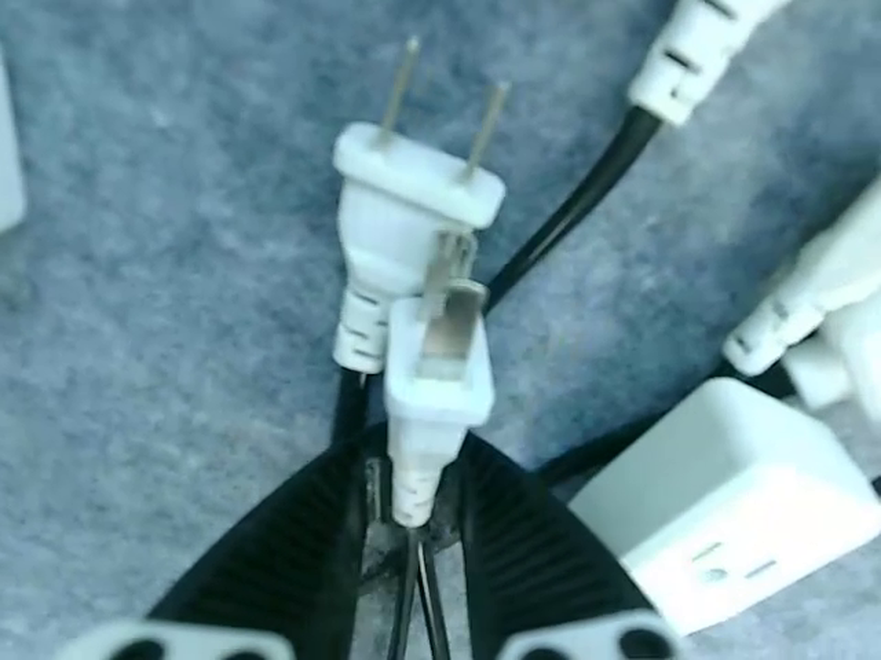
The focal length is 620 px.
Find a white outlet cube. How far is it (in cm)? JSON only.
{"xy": [723, 502], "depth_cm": 8.7}
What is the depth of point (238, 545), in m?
0.089
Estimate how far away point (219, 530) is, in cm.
12.9
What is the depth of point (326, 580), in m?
0.088
